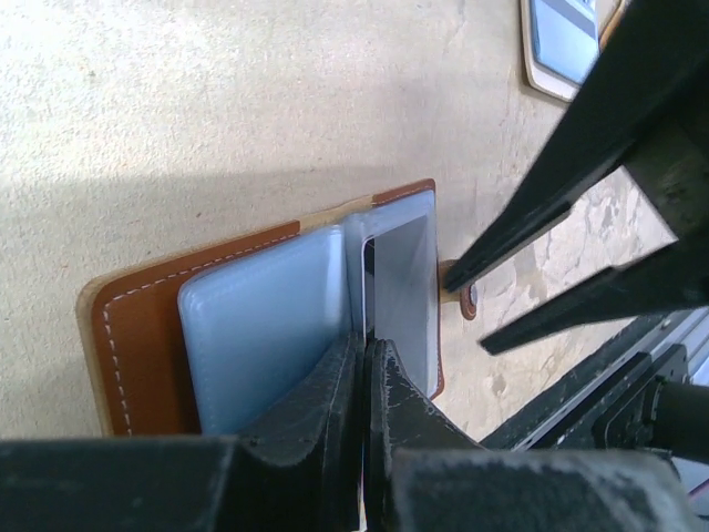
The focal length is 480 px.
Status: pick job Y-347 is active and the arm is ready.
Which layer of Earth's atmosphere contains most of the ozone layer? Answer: The stratosphere
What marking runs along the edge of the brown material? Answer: A line of pale stitching runs along its edge.
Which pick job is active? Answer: The active pick job is Y-347.
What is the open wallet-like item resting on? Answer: A pale, mottled surface
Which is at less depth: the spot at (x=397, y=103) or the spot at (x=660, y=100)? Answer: The nearer one is the spot at (x=660, y=100).
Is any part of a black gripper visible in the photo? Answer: Yes, black gripper parts are visible.
